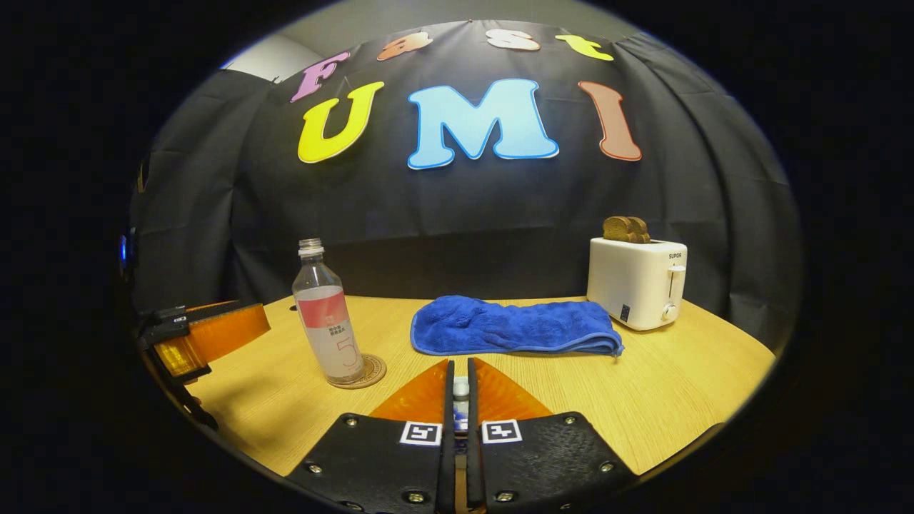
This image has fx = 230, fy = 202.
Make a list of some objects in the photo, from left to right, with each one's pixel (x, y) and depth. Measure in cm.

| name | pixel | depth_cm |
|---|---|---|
| colorful letter sign | [313, 147] | 52.0 |
| clear plastic bottle | [318, 293] | 21.3 |
| round woven coaster | [375, 368] | 27.2 |
| blue towel | [448, 325] | 38.7 |
| colorful letter sign | [510, 103] | 46.2 |
| bread slice | [615, 228] | 38.9 |
| white toaster | [640, 285] | 28.6 |

